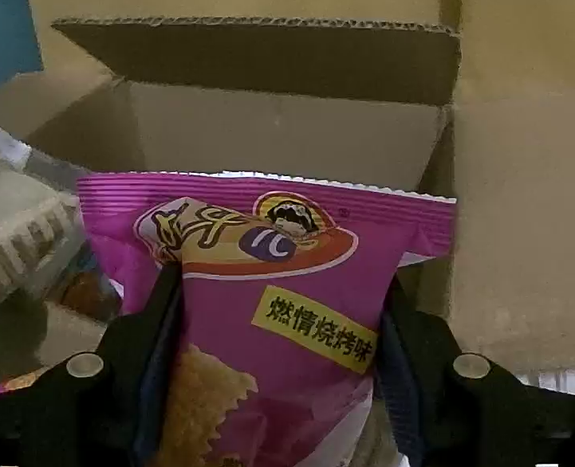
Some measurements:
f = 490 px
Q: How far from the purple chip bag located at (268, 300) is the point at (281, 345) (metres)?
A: 0.009 m.
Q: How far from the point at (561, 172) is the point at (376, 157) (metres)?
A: 0.161 m.
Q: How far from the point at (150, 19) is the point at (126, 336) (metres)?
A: 0.232 m.
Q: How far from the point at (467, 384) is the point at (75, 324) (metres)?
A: 0.159 m.
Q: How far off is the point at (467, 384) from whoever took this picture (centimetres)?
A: 7.5 cm.
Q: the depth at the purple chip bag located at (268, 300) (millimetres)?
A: 96 mm.
